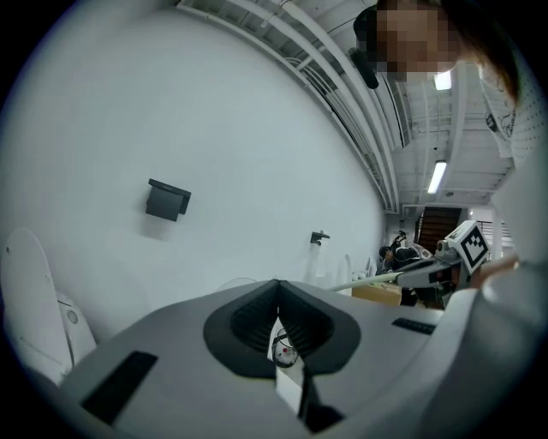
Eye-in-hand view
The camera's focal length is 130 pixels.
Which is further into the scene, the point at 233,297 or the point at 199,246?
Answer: The point at 199,246
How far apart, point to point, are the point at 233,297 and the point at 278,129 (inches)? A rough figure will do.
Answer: 41 inches
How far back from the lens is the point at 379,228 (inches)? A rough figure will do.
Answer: 126 inches
